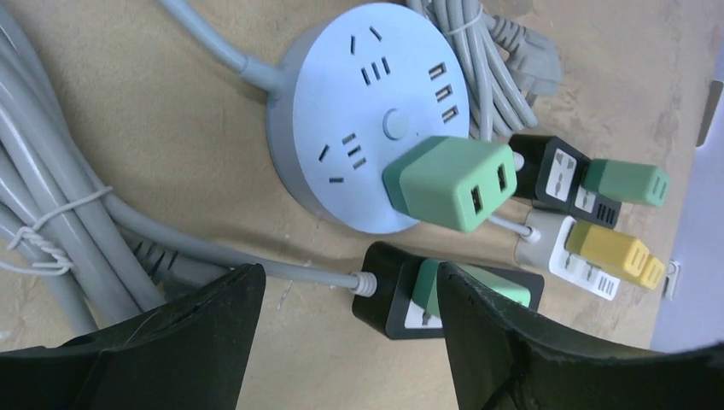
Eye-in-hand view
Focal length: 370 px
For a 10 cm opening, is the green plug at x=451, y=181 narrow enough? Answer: Yes
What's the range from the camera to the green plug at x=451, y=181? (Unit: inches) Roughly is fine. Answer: 6 in
